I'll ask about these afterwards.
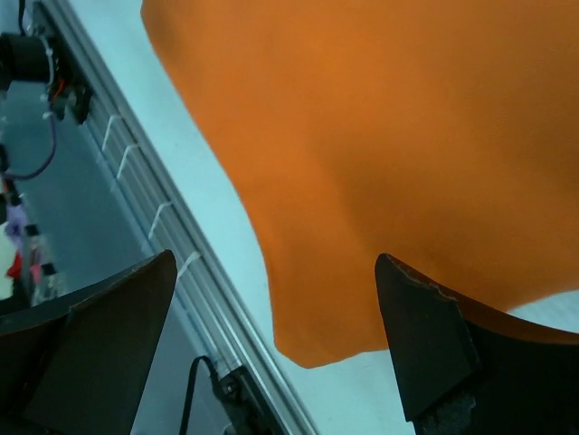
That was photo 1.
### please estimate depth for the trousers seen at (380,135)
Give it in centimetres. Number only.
17.8

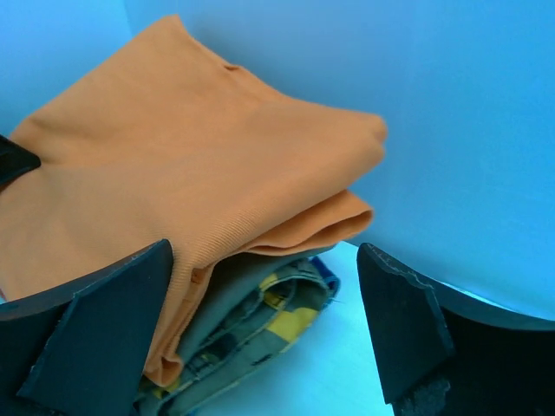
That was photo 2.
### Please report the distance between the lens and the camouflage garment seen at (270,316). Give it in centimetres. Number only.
21.0

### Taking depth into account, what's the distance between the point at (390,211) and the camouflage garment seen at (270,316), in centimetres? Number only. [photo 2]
19.5

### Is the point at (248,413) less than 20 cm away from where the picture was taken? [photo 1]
no

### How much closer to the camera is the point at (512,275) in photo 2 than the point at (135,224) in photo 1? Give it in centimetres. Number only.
16.6

